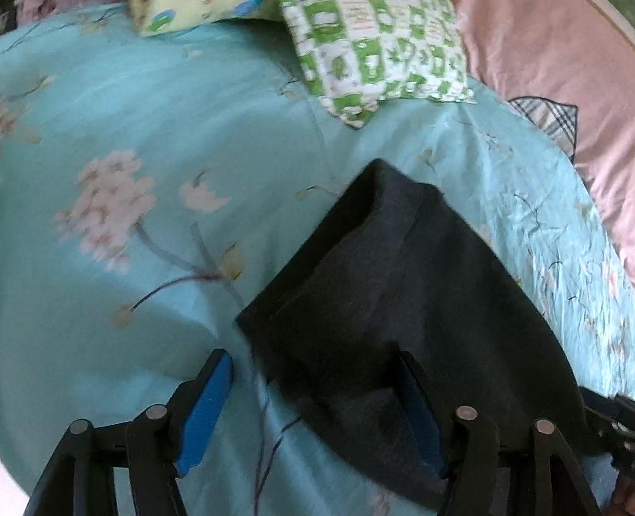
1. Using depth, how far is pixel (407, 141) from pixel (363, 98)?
approx. 6.1cm
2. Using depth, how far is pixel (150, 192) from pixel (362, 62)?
approx. 22.2cm
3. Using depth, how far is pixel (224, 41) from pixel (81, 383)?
approx. 33.9cm
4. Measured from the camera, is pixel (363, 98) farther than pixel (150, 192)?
yes
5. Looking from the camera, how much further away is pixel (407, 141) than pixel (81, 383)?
approx. 17.4cm
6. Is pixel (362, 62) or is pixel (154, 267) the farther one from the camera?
pixel (362, 62)
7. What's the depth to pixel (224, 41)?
approx. 24.7cm
